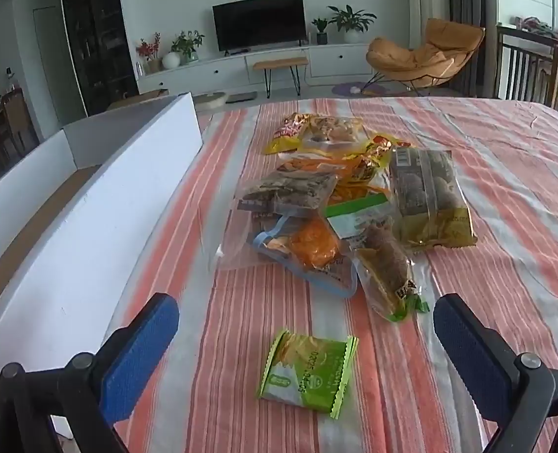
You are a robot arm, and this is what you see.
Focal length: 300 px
So how far away from us is point <393, 249> in this picture, in centimeters?
Answer: 22.8
Report the depth value at point <96, 156>. [centimeters]
Answer: 53.2
What is the distance between point <184, 107> and point <96, 156>, measured point to point, in centimeters?
Answer: 24.9
What's the straight distance from point <59, 199> over to point <341, 186>, in centimeters?
Answer: 50.0
Please report the distance between the lens and point <341, 186>. [centimeters]
Answer: 32.8
